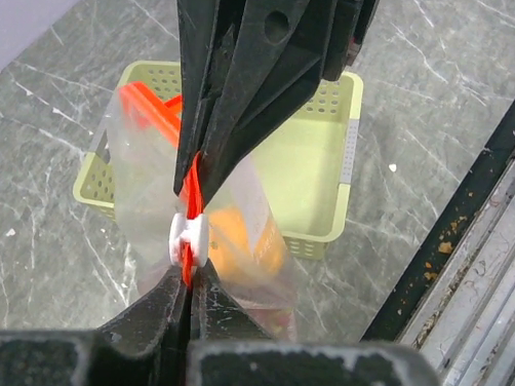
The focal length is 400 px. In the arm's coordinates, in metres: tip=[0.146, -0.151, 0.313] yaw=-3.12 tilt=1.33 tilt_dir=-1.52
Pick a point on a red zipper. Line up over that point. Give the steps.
Red zipper: at (191, 199)
Spot straight below the gripper: (215, 265)
Offset right in the image ≈ -0.008 m
Offset up in the image ≈ 0.022 m
Image right, in the arm's axes = (cos(yaw), sin(yaw)) = (cos(-3.12), sin(-3.12)) = (-1.000, -0.022)
Image up, in the arm's axes = (-sin(yaw), cos(yaw)) = (0.022, -1.000)
Move = offset right · image right + offset up · image up = -0.008 · (-1.000, -0.022) + 0.022 · (0.022, -1.000) = (0.008, -0.022) m
New position = tip + move = (0.146, -0.151) + (0.008, -0.022) = (0.154, -0.173) m
Length of the move = √(0.008² + (-0.022)²) = 0.023 m
Lined up already (within 0.02 m)? 0.023 ≥ 0.02, so no
